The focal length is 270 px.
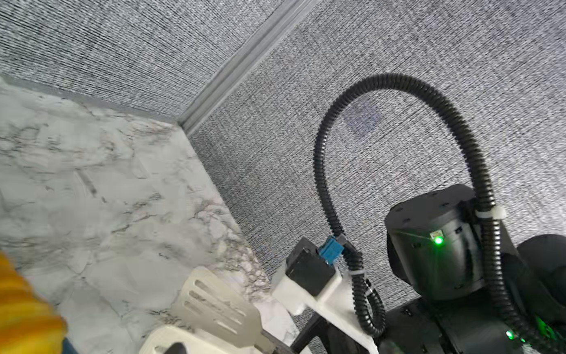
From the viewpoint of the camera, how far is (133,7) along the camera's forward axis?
44.5cm

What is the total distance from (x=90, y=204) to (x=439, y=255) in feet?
1.311

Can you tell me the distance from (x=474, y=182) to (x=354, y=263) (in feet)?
0.306

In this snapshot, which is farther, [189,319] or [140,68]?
[140,68]

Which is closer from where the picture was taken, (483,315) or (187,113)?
(483,315)

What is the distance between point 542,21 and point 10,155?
0.806m

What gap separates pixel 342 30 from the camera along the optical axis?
0.605m

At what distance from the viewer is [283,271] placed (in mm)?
206

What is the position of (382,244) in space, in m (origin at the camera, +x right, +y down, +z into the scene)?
(0.214, 0.136, 0.577)

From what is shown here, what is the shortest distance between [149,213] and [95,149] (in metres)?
0.120

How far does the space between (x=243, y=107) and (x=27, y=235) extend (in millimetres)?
493

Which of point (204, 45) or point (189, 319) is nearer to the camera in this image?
point (189, 319)

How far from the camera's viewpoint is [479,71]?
51.9 cm

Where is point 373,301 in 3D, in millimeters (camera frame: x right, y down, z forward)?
(72, 92, 209)

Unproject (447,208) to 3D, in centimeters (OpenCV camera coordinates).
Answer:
(10.9, 2.0, 18.0)

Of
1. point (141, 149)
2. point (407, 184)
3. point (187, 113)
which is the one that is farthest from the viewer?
point (187, 113)

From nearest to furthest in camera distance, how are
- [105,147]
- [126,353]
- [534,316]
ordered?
[534,316], [126,353], [105,147]

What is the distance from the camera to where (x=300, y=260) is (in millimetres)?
200

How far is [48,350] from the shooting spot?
0.198 meters

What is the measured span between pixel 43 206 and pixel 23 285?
0.392ft

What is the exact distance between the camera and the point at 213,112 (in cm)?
71.8

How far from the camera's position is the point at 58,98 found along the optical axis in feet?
1.383

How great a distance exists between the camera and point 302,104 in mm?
637
